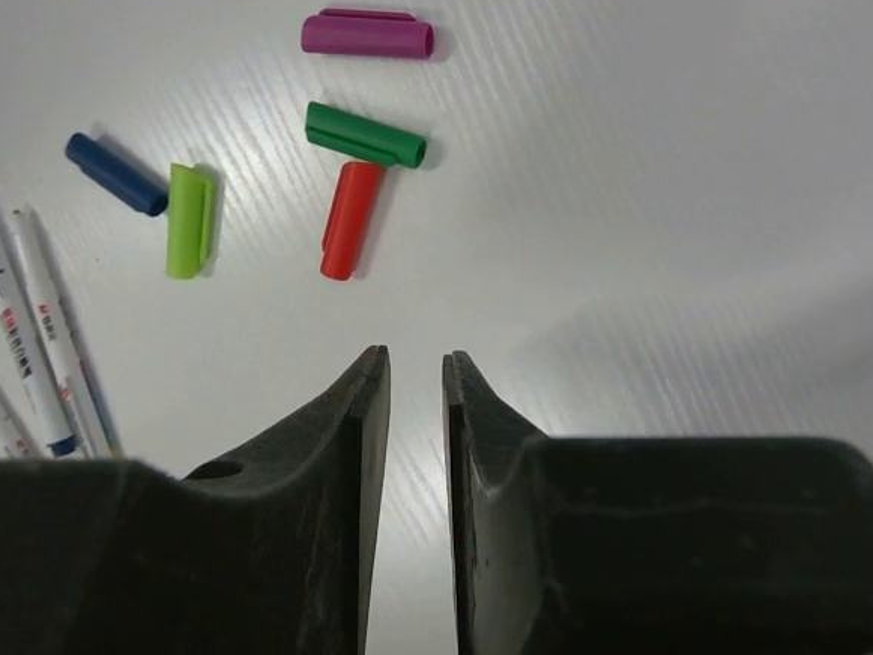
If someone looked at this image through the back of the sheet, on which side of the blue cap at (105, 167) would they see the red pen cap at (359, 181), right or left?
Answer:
left
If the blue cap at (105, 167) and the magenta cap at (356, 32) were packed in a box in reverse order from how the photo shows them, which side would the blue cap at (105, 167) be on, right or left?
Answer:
right
